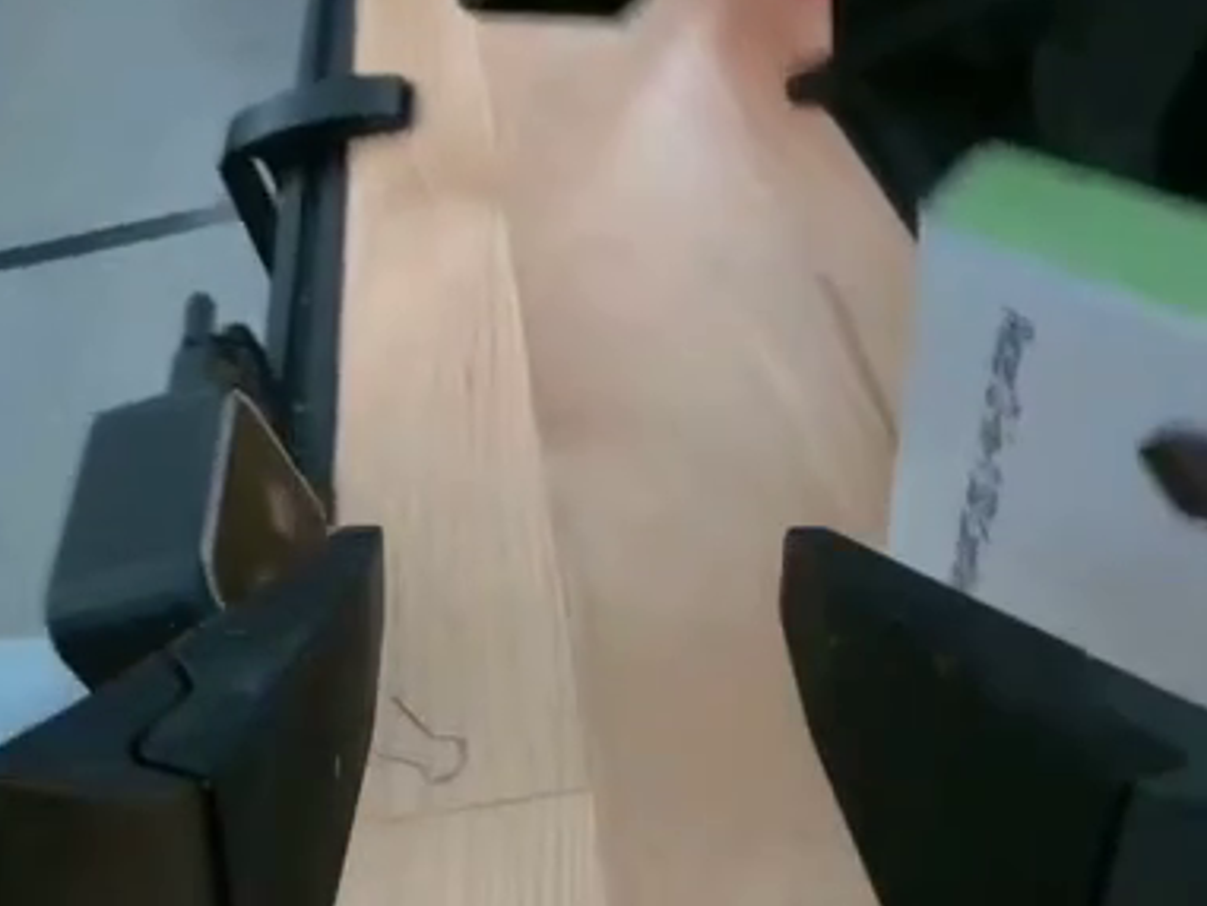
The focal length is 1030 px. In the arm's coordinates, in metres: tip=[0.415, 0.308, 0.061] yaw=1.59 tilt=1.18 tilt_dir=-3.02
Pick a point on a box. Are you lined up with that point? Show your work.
Box: at (1180, 419)
Going straight down, the gripper lands at: (659, 835)
Gap right in the image ~ 0.062 m
Gap up in the image ~ 0.008 m
Image right, in the arm's axes = (cos(yaw), sin(yaw)) = (cos(1.59), sin(1.59)) = (-0.019, 1.000)
Image up, in the arm's axes = (-sin(yaw), cos(yaw)) = (-1.000, -0.019)
Move = gap right * image right + gap up * image up = 0.062 * (-0.019, 1.000) + 0.008 * (-1.000, -0.019) = (-0.009, 0.062) m
Target = tip + move = (0.415, 0.308) + (-0.009, 0.062) = (0.406, 0.370) m
Distance to move = sqrt((-0.009)**2 + 0.062**2) = 0.063 m
Lined up (within 0.02 m)? 0.063 >= 0.02, so no
